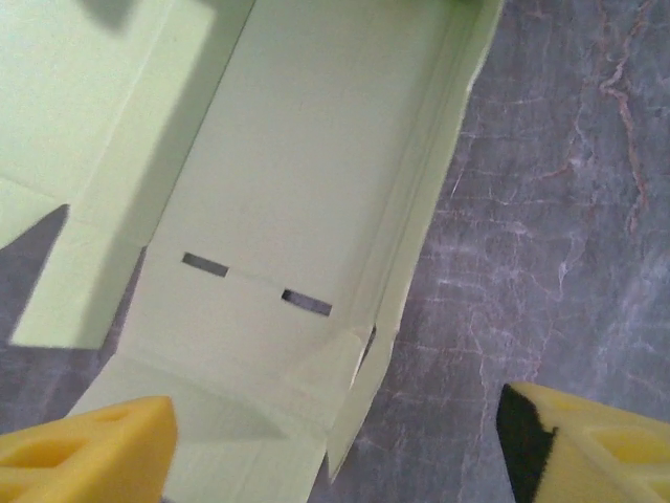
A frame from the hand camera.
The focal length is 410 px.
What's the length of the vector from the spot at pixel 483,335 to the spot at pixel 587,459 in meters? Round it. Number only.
0.10
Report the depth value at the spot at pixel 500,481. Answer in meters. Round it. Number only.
0.15
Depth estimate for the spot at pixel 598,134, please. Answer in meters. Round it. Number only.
0.16
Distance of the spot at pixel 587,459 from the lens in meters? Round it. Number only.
0.06
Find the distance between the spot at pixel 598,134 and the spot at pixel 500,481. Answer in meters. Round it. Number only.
0.14
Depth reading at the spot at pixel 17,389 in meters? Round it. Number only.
0.18
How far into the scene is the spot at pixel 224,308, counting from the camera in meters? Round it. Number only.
0.17
